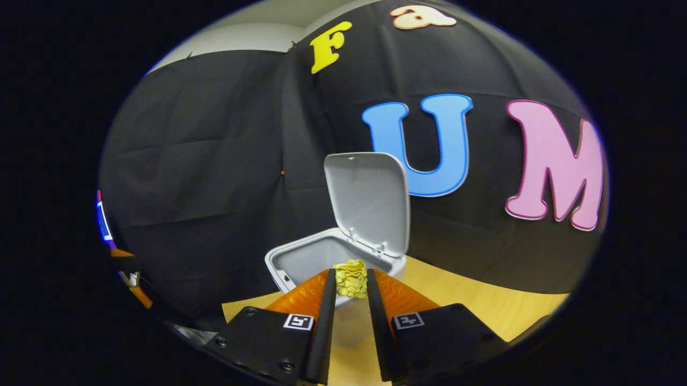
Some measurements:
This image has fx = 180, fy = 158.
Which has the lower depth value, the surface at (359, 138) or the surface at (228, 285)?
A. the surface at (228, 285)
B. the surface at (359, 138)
B. the surface at (359, 138)
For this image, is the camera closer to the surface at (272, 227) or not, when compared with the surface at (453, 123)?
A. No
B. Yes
A. No
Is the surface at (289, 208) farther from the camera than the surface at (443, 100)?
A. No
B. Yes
B. Yes
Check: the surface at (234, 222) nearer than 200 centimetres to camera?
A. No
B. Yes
B. Yes
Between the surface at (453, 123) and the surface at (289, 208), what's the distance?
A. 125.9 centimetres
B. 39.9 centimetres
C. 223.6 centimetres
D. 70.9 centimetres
D. 70.9 centimetres
